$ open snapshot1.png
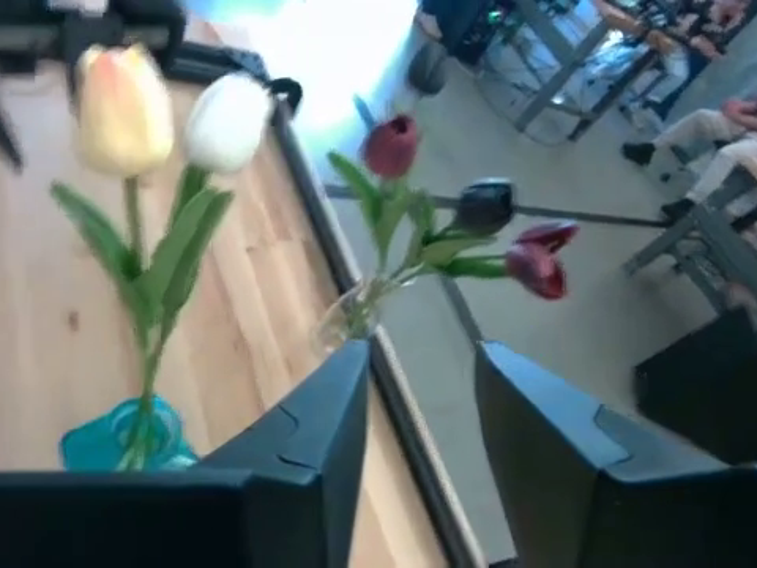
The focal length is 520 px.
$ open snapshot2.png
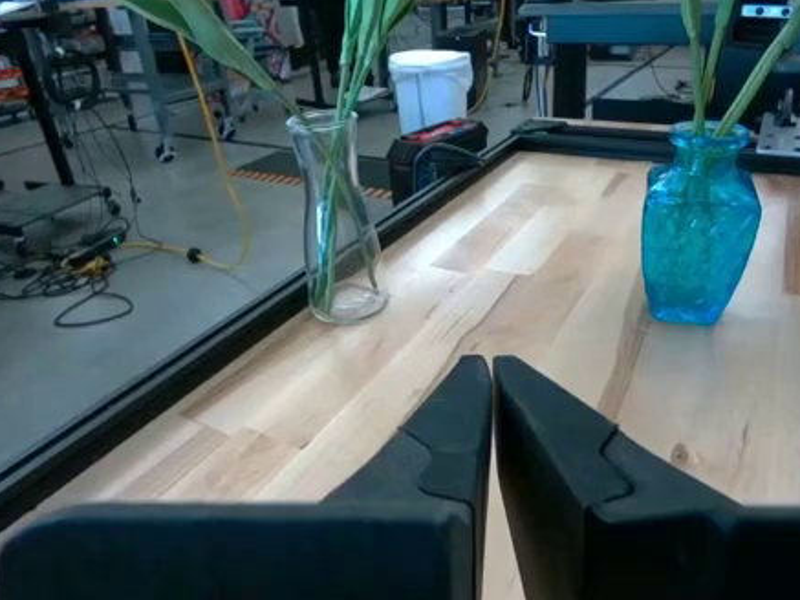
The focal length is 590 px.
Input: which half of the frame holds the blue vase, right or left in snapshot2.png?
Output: right
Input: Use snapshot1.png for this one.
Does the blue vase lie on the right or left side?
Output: left
